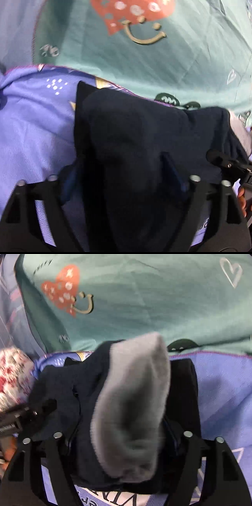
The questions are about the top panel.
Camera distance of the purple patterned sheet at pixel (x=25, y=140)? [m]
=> around 0.104 m
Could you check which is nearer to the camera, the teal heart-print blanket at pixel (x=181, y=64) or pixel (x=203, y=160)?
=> pixel (x=203, y=160)
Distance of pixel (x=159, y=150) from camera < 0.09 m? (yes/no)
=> no
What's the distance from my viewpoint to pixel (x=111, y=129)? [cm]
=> around 10.9 cm
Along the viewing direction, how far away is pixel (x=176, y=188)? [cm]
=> around 7.1 cm
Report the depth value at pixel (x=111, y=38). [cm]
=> around 17.5 cm
